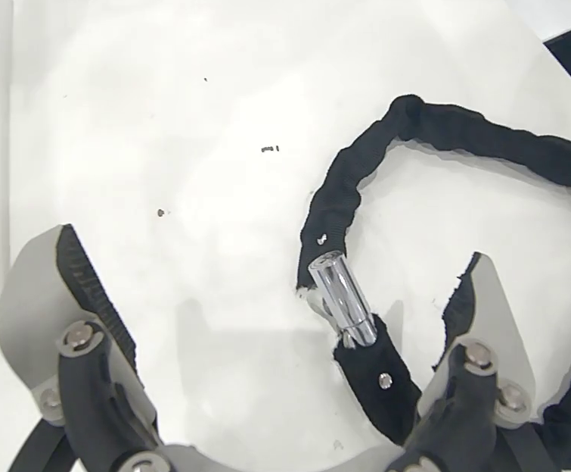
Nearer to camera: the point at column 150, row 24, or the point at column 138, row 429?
the point at column 138, row 429

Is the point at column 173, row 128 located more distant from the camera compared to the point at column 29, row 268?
yep

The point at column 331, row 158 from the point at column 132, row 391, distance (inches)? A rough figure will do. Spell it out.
seven inches

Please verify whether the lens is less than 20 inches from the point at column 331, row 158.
yep

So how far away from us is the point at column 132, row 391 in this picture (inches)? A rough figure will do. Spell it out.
three inches

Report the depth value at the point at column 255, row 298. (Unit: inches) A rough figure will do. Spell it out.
eight inches

